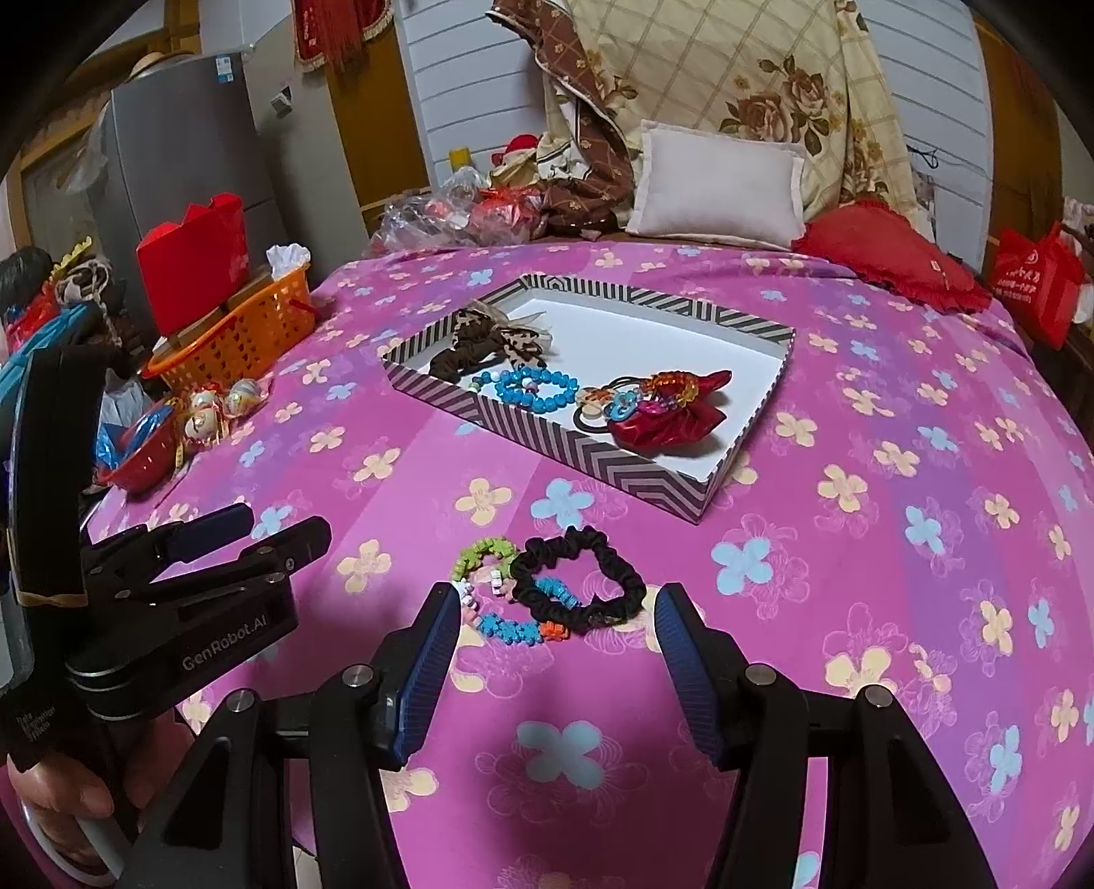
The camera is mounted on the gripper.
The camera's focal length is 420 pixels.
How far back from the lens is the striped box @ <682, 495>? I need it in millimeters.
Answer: Maybe 228 mm.
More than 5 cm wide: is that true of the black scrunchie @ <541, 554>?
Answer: Yes.
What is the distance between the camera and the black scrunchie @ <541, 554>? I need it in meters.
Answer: 0.227 m, roughly.
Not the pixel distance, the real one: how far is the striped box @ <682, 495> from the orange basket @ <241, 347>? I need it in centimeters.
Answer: About 63.3 cm apart.
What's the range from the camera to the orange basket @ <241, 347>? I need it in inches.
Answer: Looks like 19.0 in.
